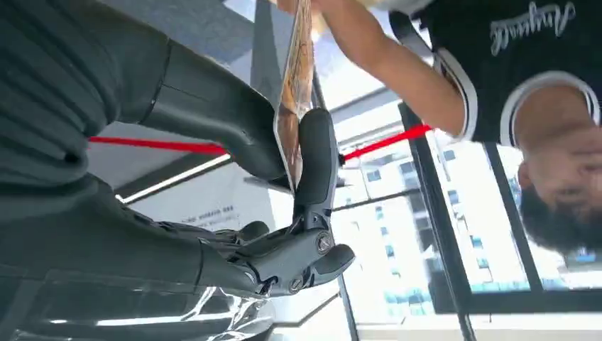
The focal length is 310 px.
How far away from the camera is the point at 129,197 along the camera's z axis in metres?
5.026

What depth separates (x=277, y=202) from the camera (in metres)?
3.585

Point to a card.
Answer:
(294, 106)

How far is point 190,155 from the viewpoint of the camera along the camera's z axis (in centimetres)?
427.9
